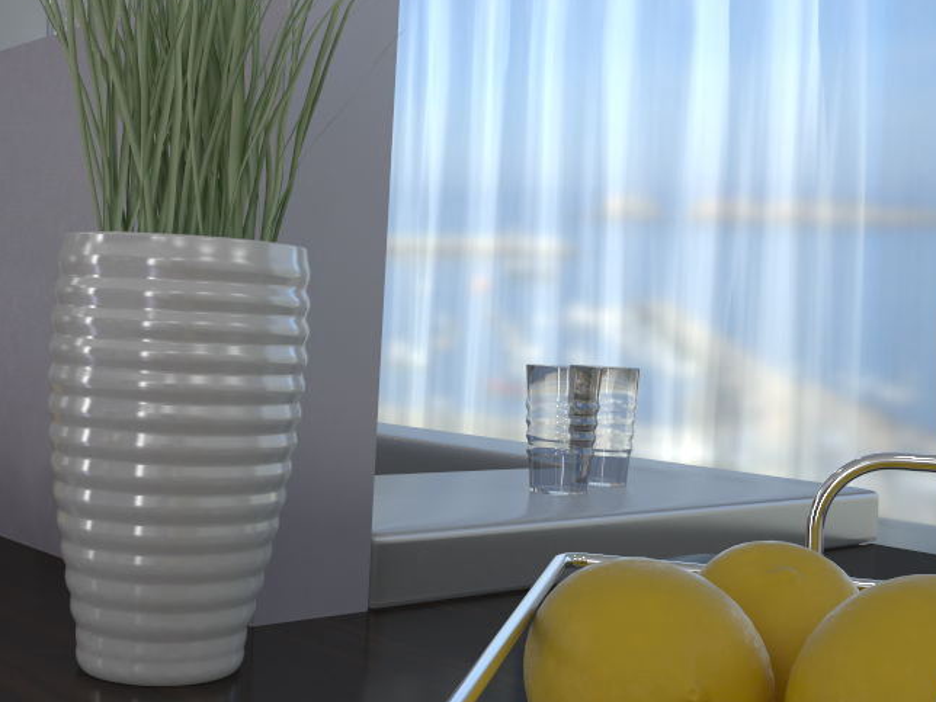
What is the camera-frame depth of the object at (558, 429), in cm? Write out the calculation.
Edges: (563, 366), (560, 494)
Real size across the line of sight ≈ 12.1 cm
Size in the image = √((563 - 560)² + (494 - 366)²) = 128 px
Focal length ≈ 1290 px
Depth = focal length · real size / size in the image = 1290 · 12.1 / 128 = 121.9 cm
